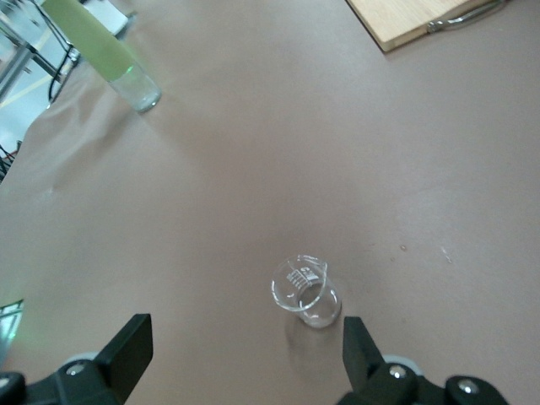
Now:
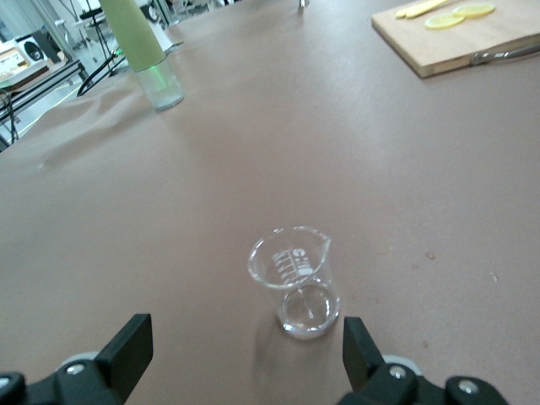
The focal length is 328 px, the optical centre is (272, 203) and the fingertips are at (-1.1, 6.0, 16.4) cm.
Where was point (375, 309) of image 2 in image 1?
[367, 298]
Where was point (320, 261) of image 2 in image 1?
[322, 275]
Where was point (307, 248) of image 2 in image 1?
[311, 266]
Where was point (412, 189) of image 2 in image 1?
[384, 185]
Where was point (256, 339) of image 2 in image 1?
[286, 331]
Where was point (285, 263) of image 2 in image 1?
[296, 277]
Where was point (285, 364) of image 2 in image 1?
[310, 347]
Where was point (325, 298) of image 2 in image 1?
[331, 291]
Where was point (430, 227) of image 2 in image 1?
[401, 221]
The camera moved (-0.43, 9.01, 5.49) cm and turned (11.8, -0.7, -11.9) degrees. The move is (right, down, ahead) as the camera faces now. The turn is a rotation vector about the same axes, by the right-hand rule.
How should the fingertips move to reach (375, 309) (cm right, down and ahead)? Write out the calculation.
Match in image 1: (367, 298)
Lens distortion: small
Corrected for the turn = (367, 298) rotated by (-11.8, 0.7, 11.9) degrees = (349, 398)
Shift in y = 398 - 309 = 89 px
Pixels from centre = 398 - 203 = 195 px
Depth = (focal length * move down - pixels from centre * move ahead) / shift = (328 * 9.01 - 195 * 5.49) / 89 = (2955.28 - 1070.55) / 89 = 1884.73 / 89 = 21.2 cm
Right of the camera ≈ 6.8 cm
Down from the camera ≈ 6.9 cm
Offset = (right, down, depth) - fingertips = (6.8, 6.9, 21.2) - (-1.1, 6.0, 16.4) = (7.9, 0.9, 4.8) cm
Between the fingers? no
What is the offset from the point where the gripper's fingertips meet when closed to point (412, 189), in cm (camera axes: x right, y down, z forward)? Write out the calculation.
Match in image 1: (384, 185)
Lens distortion: small
Corrected for the turn = (384, 185) rotated by (-11.8, 0.7, 11.9) degrees = (385, 277)
Shift in y = 277 - 189 = 88 px
Pixels from centre = 277 - 203 = 74 px
Depth = (focal length * move down - pixels from centre * move ahead) / shift = (328 * 9.01 - 74 * 5.49) / 88 = (2955.28 - 406.26) / 88 = 2549.02 / 88 = 29.0 cm
Right of the camera = (x - centre x) * depth / focal length = (412 - 272) * 29.0 / 328 = 12.4 cm
Down from the camera = (y - centre y) * depth / focal length = (189 - 203) * 29.0 / 328 = -1.2 cm
Offset = (right, down, depth) - fingertips = (12.4, -1.2, 29.0) - (-1.1, 6.0, 16.4) = (13.5, -7.2, 12.6) cm
Between the fingers? no
